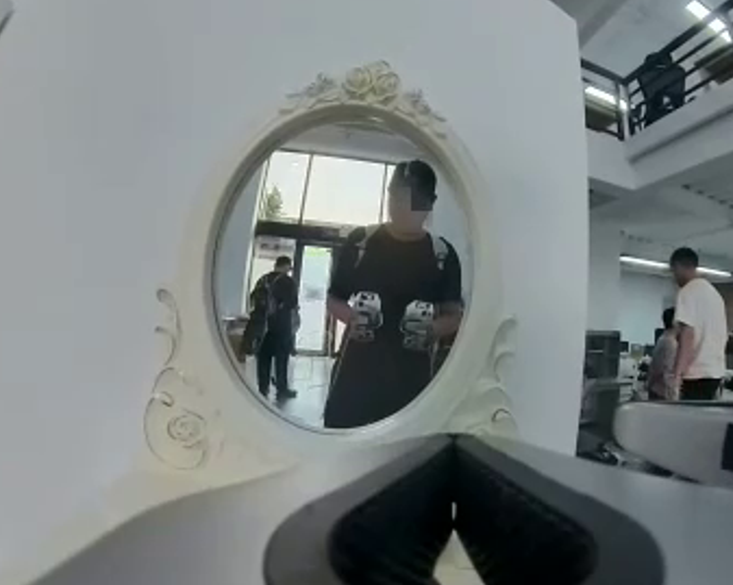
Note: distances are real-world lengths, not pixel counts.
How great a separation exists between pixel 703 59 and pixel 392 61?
3.292 metres

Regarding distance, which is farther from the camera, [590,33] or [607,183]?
[590,33]

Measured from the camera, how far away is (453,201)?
569 millimetres

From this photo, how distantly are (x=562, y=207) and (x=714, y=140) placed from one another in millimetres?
2319

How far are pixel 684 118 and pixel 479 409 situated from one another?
2833mm

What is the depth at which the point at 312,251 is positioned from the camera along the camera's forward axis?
1.921 ft

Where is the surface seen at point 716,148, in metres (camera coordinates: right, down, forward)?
(2.397, -1.029, 1.340)

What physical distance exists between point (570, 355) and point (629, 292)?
4481 mm

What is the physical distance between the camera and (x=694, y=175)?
1687 mm

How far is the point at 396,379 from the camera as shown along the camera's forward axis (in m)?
0.572

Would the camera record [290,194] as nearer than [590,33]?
Yes

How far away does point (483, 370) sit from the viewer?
53.7cm

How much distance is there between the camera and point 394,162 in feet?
1.907

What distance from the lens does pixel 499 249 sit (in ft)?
1.789

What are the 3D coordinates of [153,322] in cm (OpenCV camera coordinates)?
(-35.3, 5.1, 52.5)

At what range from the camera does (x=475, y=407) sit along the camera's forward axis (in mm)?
535

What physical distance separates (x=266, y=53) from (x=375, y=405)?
2.230 ft

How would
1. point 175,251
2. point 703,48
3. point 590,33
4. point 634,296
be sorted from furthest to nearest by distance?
1. point 634,296
2. point 590,33
3. point 703,48
4. point 175,251

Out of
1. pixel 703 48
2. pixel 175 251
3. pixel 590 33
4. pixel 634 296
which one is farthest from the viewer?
pixel 634 296

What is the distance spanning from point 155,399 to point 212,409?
4.00 inches

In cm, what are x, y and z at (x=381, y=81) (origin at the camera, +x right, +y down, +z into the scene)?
(1.2, -37.3, 52.3)

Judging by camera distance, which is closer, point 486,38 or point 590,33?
point 486,38

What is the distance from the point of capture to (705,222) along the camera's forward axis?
255.2cm
